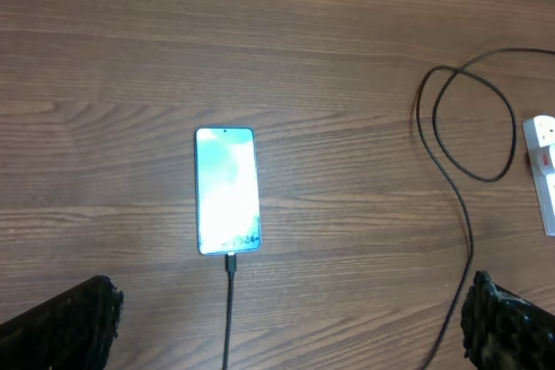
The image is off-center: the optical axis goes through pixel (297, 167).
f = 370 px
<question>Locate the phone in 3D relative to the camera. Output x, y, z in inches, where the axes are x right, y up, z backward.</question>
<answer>[-3.5, -0.2, -18.2]</answer>
